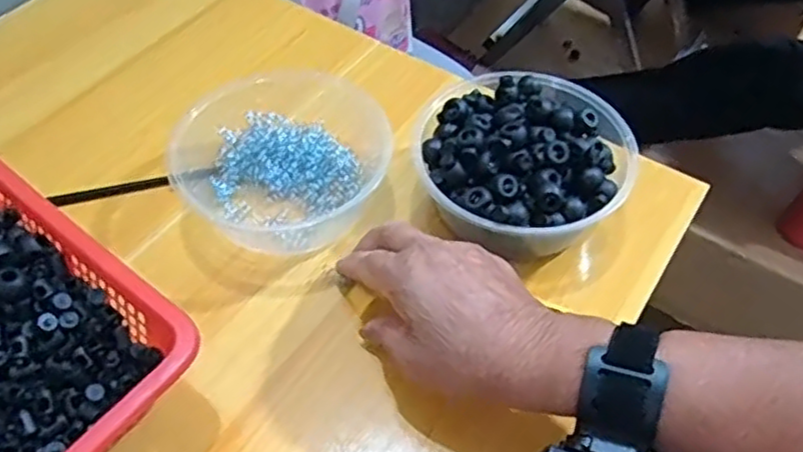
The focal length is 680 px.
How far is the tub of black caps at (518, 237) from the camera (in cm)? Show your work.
Endpoints: (412, 161), (638, 161)
Actual size: about 15.5 cm
Size in pixels = 638 - 412 = 226 px
Distance = focal length * actual size / size in pixels = 680 * 15.5 / 226 = 46.6 cm
